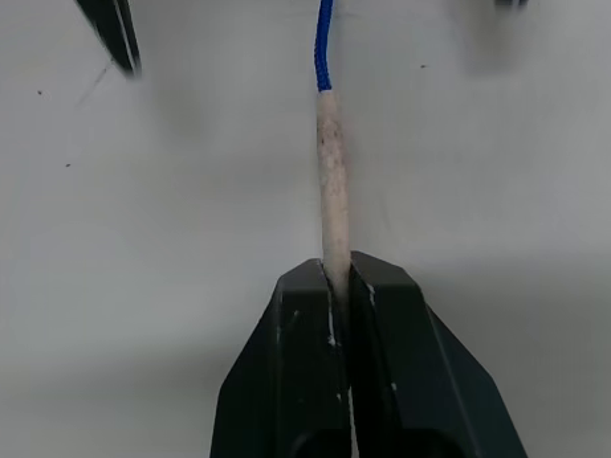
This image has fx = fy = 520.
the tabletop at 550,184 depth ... 4.2 inches.
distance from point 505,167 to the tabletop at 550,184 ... 0.4 inches.
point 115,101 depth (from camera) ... 4.5 inches.
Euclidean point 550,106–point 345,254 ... 2.2 inches.
